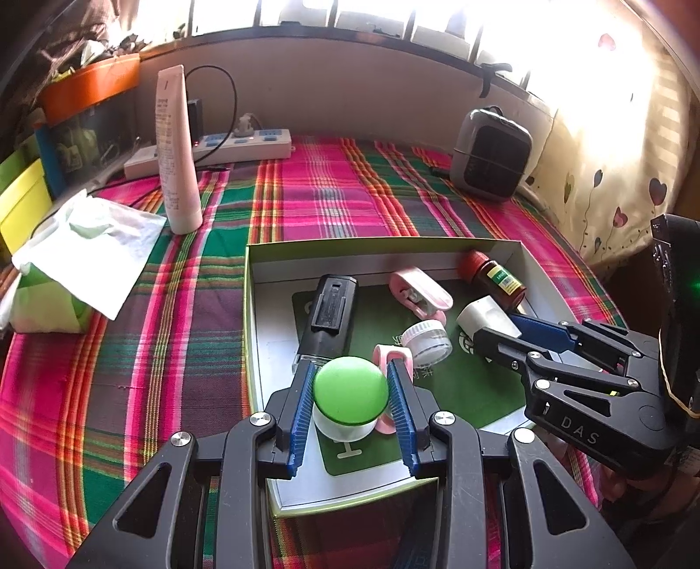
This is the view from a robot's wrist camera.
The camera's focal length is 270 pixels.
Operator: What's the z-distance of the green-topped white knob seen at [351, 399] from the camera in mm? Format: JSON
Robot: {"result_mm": 106}
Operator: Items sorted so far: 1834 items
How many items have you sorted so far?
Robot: 1834 items
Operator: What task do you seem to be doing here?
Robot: Picking up or placing small items in a box
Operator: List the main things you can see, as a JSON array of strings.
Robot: ["shallow box", "green-lidded white container", "black stick-like object", "pink objects", "small clear and white round container", "small brown bottle with red cap", "white object", "upright tube", "power strip", "white tissue or paper", "dark boxy device", "orange-rimmed container", "plaid tablecloth", "curtain", "black grippers with blue pads"]
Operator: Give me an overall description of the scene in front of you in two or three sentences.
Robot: A shallow box holding several small items, including a black stick-like object, pink items and a small brown bottle with a red cap, sits on a brightly coloured plaid tablecloth. Black gripper jaws with blue pads are around a round container with a green lid, and a second gripper reaches in from the right. Behind the box are a tube, a power strip and a dark boxy device near a bright window.
